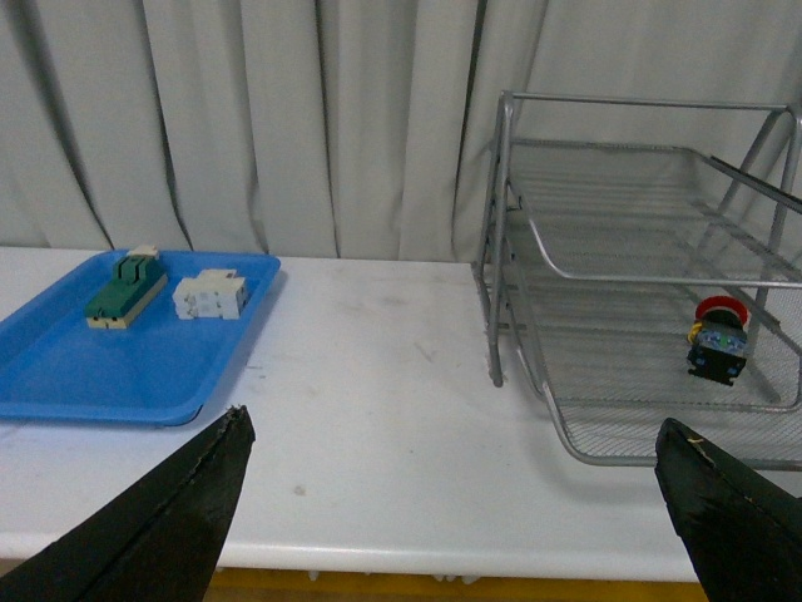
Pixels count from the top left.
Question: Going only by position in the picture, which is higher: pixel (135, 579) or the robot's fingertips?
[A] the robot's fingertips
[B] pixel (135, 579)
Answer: [A] the robot's fingertips

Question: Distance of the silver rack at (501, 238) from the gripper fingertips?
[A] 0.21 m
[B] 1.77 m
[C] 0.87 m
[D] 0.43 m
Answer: [D] 0.43 m

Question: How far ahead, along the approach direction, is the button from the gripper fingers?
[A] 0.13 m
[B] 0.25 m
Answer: [B] 0.25 m

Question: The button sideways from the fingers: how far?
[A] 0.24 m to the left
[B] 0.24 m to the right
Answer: [B] 0.24 m to the right

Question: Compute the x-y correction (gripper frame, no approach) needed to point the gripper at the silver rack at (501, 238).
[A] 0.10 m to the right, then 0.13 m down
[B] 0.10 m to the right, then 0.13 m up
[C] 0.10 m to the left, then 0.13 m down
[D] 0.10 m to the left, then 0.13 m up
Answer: [A] 0.10 m to the right, then 0.13 m down

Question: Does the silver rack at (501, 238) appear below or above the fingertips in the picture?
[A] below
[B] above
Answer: [B] above

